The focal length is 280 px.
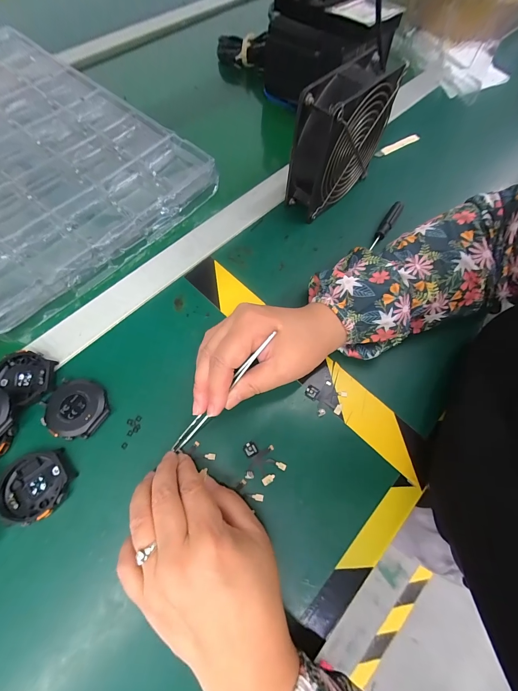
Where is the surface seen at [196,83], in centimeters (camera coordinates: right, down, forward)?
(-11.8, -49.6, 53.5)

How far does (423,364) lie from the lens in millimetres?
286

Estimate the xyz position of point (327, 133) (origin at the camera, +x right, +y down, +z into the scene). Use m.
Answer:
(0.062, -0.193, 0.258)

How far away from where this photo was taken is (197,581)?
0.162 m

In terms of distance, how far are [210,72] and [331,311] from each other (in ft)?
1.847

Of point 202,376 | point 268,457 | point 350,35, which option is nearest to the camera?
point 202,376

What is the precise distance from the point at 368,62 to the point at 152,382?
1.259ft

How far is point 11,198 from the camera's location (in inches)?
13.17

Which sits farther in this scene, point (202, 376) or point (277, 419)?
point (277, 419)

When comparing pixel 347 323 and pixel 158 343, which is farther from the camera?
pixel 158 343

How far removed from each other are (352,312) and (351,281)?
0.025 meters

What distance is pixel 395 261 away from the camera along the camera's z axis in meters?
0.252

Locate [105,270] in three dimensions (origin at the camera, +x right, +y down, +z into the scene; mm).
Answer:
(-169, -82, 311)

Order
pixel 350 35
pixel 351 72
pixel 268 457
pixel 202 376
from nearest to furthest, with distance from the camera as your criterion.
pixel 202 376 < pixel 268 457 < pixel 351 72 < pixel 350 35

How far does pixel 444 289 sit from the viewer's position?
0.248 m

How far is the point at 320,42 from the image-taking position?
38.0 centimetres

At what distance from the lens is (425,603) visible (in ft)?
2.677

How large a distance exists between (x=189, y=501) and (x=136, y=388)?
0.383 feet

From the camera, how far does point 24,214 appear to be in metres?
0.328

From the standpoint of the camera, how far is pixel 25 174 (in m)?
0.344

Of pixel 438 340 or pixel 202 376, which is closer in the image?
pixel 202 376

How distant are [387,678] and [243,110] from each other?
139.5 centimetres

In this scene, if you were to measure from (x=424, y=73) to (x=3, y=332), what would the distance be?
2.400 feet
